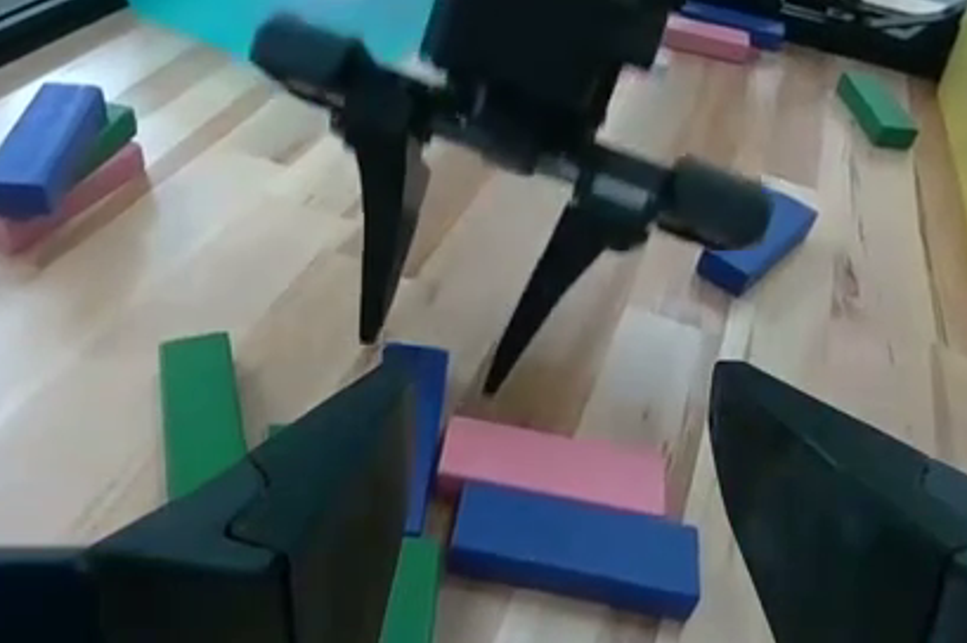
**On screen, relative to the blue block near (535, 542), is the green block near (199, 386) up or down?**
up

**Answer left or right: which side of the green block near (199, 386) is the hand on in the photo?**
right

**Looking at the picture, would you say the blue block near (535, 542) is left or right of the green block near (199, 386)?**
right

**right or left: where does the green block near (199, 386) have to go to get to the pink block near (587, 471)?**
right

**Down or up — which way should the gripper shift in the frame to retreat from the pink block near (587, 471)?**
up

